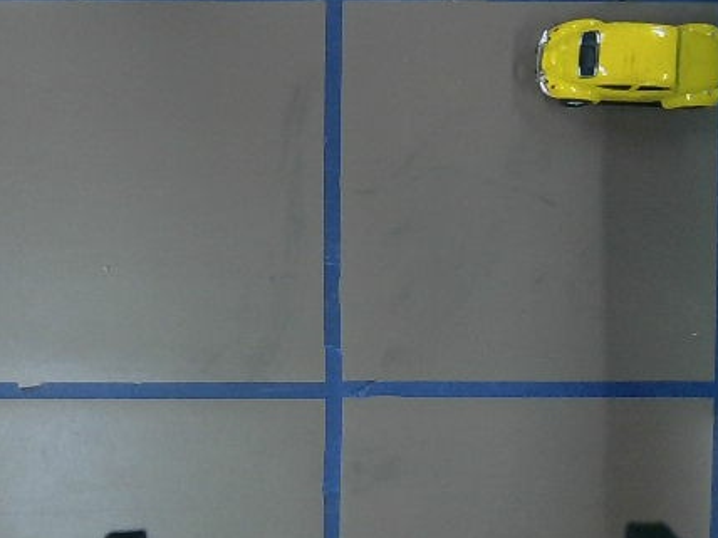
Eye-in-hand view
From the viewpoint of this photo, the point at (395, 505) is 48.3 cm away.
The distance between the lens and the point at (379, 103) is 46.9 cm.
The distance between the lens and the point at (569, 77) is 44.8 cm.
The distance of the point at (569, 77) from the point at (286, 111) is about 16.5 cm.
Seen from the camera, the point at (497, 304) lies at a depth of 48.0 cm.
